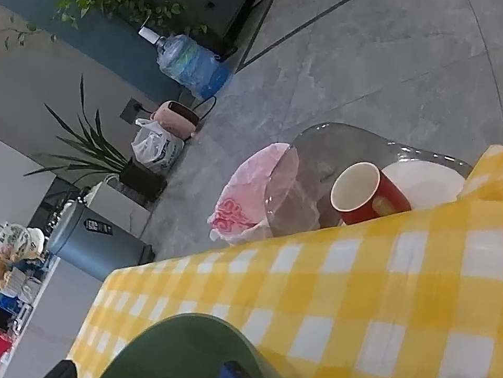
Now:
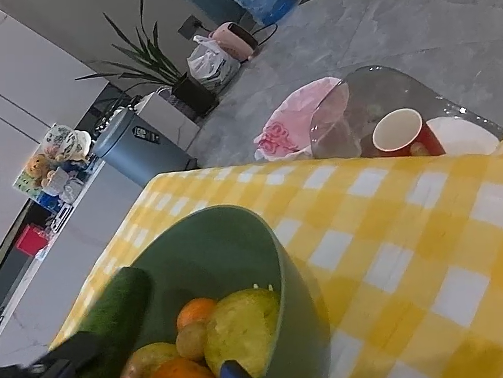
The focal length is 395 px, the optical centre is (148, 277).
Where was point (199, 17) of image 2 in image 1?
[139, 99]
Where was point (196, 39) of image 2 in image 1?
[138, 122]
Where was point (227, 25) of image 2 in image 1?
[168, 104]
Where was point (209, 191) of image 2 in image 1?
[169, 286]
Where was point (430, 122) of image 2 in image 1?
[386, 171]
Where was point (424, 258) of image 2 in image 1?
[419, 331]
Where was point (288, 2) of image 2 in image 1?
[224, 72]
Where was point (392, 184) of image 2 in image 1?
[369, 253]
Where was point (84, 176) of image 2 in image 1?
[40, 274]
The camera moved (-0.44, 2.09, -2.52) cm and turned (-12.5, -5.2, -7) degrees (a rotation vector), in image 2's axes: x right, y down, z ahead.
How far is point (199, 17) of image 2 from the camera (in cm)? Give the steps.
Match in image 1: (139, 99)
Lens distortion: too large to triangulate
Estimated depth ≈ 191.6 cm
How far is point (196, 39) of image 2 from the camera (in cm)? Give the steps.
Match in image 1: (138, 122)
Lens distortion: too large to triangulate
Estimated depth ≈ 175.2 cm
